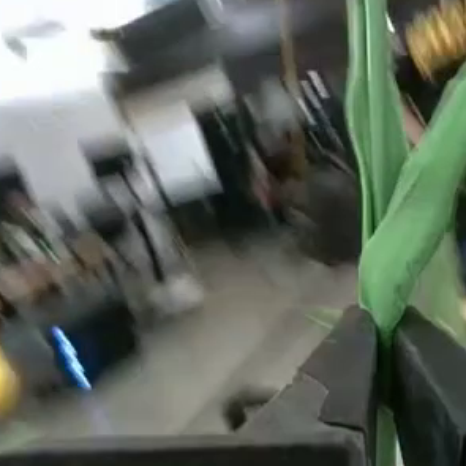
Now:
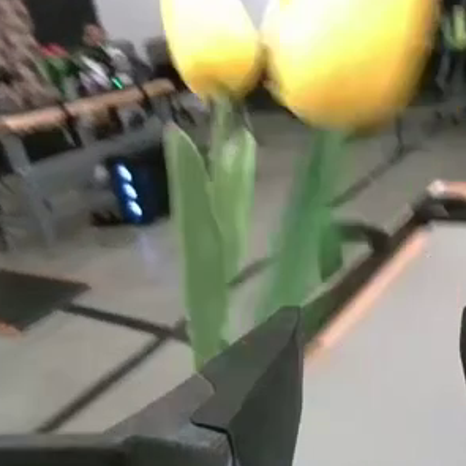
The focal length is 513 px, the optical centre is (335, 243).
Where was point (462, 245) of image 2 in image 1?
hidden
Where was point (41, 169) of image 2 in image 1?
out of view
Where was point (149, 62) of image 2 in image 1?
[80, 221]
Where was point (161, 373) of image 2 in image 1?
out of view
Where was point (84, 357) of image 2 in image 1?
out of view
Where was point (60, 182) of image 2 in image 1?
out of view
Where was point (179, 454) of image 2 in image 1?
on the gripper
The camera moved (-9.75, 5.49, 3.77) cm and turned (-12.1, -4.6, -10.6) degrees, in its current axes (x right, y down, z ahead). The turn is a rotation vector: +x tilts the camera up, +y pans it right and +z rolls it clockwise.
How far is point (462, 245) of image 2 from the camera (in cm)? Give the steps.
In image 1: hidden, so can't triangulate
Depth by eye ≈ 65.7 cm
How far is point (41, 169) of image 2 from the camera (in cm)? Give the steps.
In image 1: out of view, so can't triangulate
Depth by eye ≈ 299.6 cm
